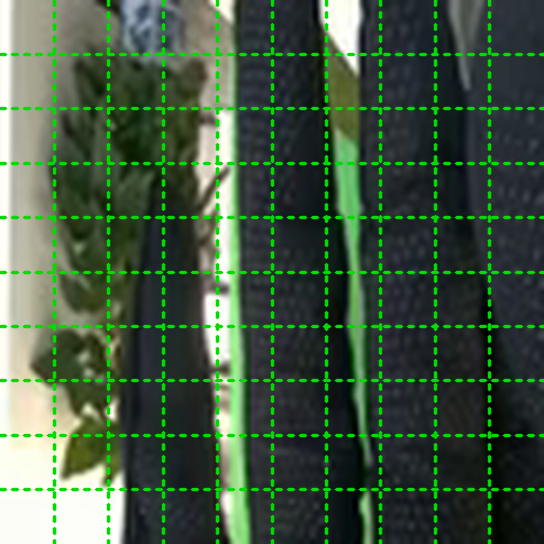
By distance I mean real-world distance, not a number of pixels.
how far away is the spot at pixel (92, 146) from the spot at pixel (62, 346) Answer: 0.54 metres
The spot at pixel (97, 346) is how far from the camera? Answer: 2.87 metres
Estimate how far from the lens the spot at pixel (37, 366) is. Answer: 2.72 metres
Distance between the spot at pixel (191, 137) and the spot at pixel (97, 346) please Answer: 0.74 metres
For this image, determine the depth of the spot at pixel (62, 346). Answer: 2.79 metres
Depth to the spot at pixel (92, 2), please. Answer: 2.88 metres
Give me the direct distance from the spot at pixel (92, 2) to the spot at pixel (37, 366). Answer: 0.98 metres
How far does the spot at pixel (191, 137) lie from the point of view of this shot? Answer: 2.96 metres
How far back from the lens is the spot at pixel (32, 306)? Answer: 2.69 metres
